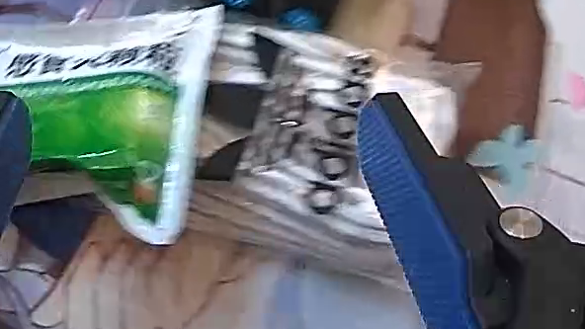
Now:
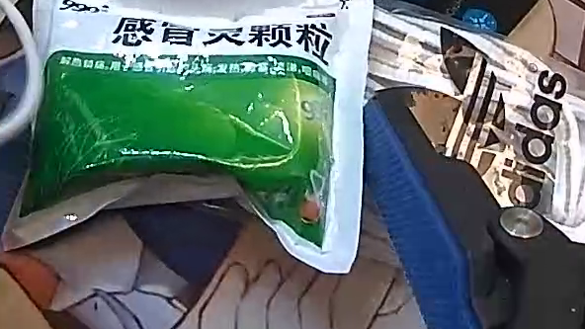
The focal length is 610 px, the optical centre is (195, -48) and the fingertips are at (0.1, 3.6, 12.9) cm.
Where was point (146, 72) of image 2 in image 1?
[30, 96]
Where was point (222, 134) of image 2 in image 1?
[81, 139]
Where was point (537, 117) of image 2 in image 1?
[345, 97]
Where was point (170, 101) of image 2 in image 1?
[46, 118]
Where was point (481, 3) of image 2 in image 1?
[299, 4]
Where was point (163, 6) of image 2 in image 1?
[48, 42]
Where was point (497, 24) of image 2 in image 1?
[316, 19]
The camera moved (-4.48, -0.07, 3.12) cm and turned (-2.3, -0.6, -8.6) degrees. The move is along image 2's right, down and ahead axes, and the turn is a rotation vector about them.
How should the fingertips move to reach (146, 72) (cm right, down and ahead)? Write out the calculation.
In image 1: (30, 96)
Lens distortion: too large to triangulate
Depth ≈ 11.9 cm
Right of the camera = (x − centre x) × depth ÷ focal length = (146 − 195) × 11.9 ÷ 610 = -1.0 cm
Down from the camera = (y − centre y) × depth ÷ focal length = (72 − (-48)) × 11.9 ÷ 610 = 2.3 cm
Offset = (right, down, depth) − fingertips = (-1.0, 2.3, 11.9) − (0.1, 3.6, 12.9) = (-1.1, -1.3, -1.0) cm
Between the fingers? maybe
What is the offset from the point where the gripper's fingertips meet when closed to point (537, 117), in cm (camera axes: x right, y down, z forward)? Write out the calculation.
In image 1: (345, 97)
Lens distortion: too large to triangulate
Depth ≈ 12.3 cm
Right of the camera ≈ 8.0 cm
Down from the camera ≈ 3.9 cm
Offset = (right, down, depth) − fingertips = (8.0, 3.9, 12.3) − (0.1, 3.6, 12.9) = (7.9, 0.3, -0.6) cm
Between the fingers? no
